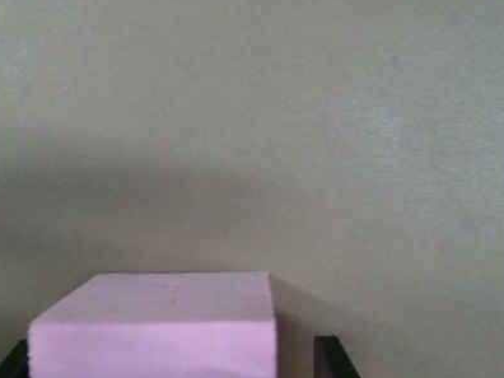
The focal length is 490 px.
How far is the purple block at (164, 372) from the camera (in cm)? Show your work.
True size: about 6.3 cm
Edge pixels: (31, 372), (275, 372)
Size in pixels = 275 - 31 = 244 px
Depth = focal length * true size / size in pixels = 490 * 6.3 / 244 = 12.7 cm
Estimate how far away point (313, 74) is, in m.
0.18
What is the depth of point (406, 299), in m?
0.17
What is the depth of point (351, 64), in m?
0.17
